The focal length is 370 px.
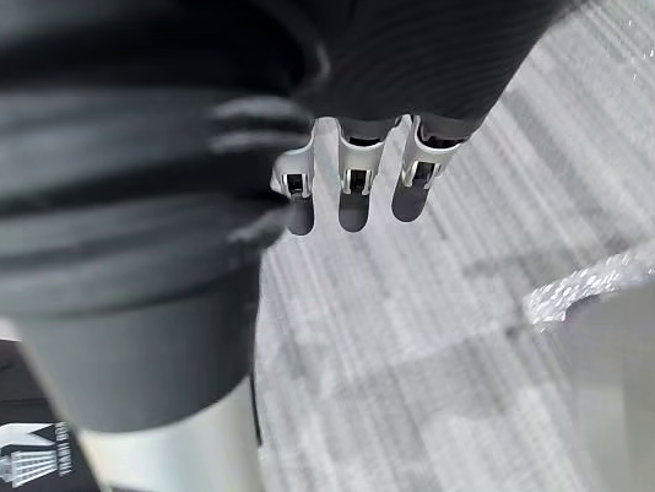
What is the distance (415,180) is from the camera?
14.2cm

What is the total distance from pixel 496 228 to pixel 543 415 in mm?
261

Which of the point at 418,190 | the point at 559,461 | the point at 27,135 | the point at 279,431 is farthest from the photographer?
the point at 279,431

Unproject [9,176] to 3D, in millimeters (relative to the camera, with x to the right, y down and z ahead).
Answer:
(-36, -8, 42)

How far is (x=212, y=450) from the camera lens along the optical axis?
0.060 m

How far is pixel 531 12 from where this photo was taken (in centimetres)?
5.9

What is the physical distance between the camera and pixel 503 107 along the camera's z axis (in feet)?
2.011

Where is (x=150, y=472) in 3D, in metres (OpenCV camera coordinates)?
(-0.027, 0.034, 0.056)

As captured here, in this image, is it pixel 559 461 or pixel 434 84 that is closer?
pixel 434 84

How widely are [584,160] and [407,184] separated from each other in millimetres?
542

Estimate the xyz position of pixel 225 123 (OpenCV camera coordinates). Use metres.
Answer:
(-0.014, -0.017, 0.051)

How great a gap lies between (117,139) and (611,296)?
605 mm

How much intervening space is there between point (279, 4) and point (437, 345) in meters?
0.556

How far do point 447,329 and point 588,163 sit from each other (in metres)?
0.319

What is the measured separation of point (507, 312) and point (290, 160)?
1.652ft

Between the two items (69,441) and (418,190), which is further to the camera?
(69,441)

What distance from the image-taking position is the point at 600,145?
54.7 centimetres

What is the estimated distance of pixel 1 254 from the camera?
1.76 inches

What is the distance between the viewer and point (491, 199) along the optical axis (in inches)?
22.81

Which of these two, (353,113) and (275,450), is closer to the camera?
(353,113)

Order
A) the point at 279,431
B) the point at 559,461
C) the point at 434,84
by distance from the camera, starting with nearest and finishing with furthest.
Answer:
the point at 434,84 → the point at 559,461 → the point at 279,431

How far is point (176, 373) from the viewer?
0.054 m

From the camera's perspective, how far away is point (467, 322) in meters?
0.542
